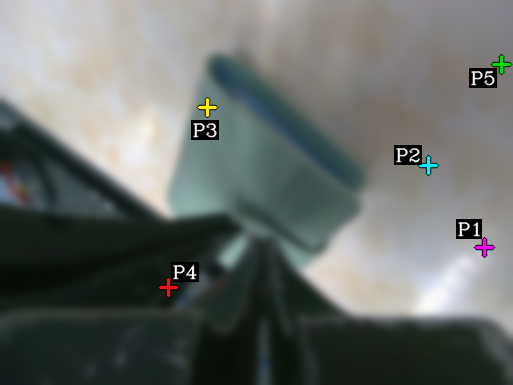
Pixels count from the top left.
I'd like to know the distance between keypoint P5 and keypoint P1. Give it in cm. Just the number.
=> 6.2
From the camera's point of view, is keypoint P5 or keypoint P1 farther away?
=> keypoint P1
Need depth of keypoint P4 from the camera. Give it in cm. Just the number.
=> 11.4
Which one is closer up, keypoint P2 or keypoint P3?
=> keypoint P2
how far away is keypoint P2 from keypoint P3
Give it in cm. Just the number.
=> 8.1
